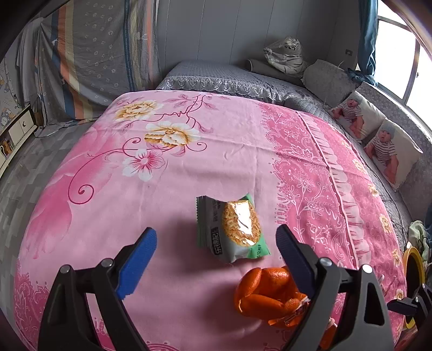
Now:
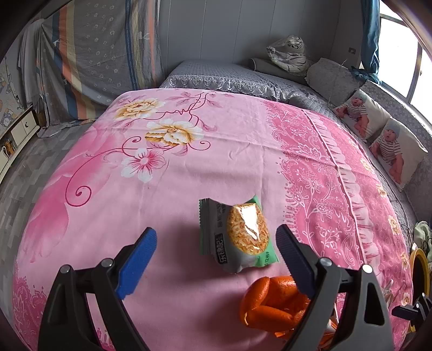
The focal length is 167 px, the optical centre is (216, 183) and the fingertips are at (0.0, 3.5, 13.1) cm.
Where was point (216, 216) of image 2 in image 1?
[212, 211]
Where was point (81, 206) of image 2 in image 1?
[84, 204]
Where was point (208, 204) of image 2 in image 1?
[204, 201]
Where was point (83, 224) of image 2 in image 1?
[87, 221]
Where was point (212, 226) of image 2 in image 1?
[208, 221]
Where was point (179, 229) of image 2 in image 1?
[178, 224]
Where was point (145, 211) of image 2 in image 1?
[146, 208]
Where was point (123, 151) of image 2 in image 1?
[123, 151]
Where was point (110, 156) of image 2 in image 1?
[111, 156]
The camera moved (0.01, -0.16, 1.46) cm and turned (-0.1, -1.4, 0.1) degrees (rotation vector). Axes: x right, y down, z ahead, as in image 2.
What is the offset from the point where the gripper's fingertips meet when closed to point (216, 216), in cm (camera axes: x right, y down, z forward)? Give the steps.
Same point in image 1: (212, 211)
Lens distortion: small
Without the rotation = (212, 211) rotated by (0.1, 1.4, -0.1) degrees = (216, 211)
Shift in y = 211 − 216 = -5 px, too small to triangulate
Depth ≈ 14.2 cm
Right of the camera = (x − centre x) × depth / focal length = (216 − 216) × 14.2 / 167 = 0.0 cm
Down from the camera = (y − centre y) × depth / focal length = (216 − 183) × 14.2 / 167 = 2.8 cm
From the fingertips = (right, down, depth) − fingertips = (0.0, 2.8, 14.2) − (0.0, 3.5, 13.1) = (0.0, -0.7, 1.1) cm
Between the fingers? maybe
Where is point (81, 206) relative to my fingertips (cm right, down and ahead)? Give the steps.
Same point in image 1: (84, 204)
Lens distortion: too large to triangulate
Depth ≈ 15.6 cm
Right of the camera ≈ -16.9 cm
Down from the camera ≈ 2.9 cm
From the fingertips = (right, down, depth) − fingertips = (-16.9, 2.9, 15.6) − (0.0, 3.5, 13.1) = (-16.9, -0.6, 2.5) cm
Between the fingers? no
